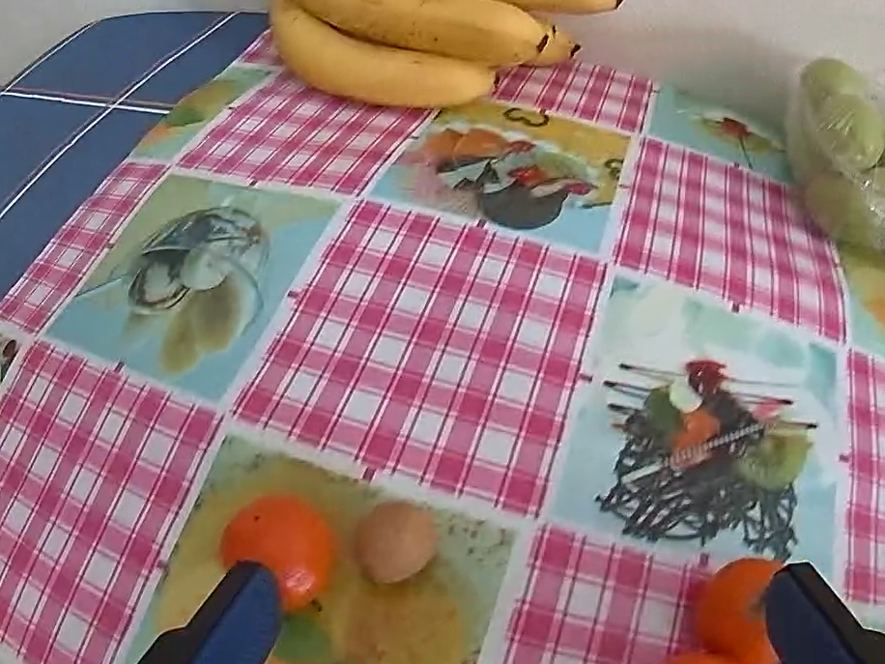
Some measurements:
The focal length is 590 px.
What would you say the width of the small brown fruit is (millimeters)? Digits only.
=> 26
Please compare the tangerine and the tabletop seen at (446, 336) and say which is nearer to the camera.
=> tangerine
